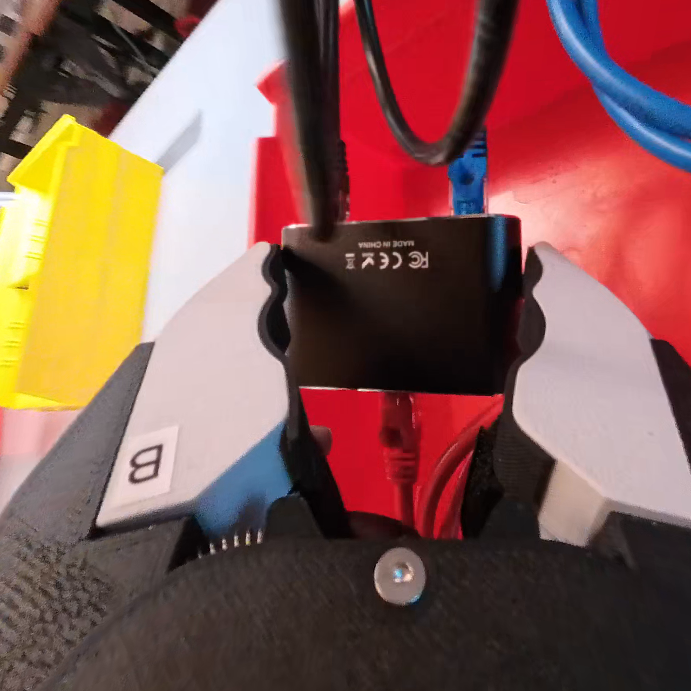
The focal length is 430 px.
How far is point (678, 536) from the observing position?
0.183ft

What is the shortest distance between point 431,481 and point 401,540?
0.112 meters

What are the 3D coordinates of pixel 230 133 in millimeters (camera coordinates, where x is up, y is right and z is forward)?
(222, -115, 438)

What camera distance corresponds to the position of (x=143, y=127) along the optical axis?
0.612 m

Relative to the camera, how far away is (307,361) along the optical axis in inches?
5.32

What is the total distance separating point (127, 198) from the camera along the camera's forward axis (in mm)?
509

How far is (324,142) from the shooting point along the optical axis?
9.0 cm

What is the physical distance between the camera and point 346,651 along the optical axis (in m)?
0.050

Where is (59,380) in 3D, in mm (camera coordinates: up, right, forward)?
(-25, -260, 458)

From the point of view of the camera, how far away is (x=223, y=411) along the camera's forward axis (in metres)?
0.080

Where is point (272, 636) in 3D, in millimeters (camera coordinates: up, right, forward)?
(-29, -7, 52)

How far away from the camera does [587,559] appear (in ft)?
0.170

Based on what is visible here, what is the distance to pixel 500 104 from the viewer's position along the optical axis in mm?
203

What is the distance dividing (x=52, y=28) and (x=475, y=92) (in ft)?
7.470

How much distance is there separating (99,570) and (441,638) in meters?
0.042

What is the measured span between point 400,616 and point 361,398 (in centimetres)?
16.5
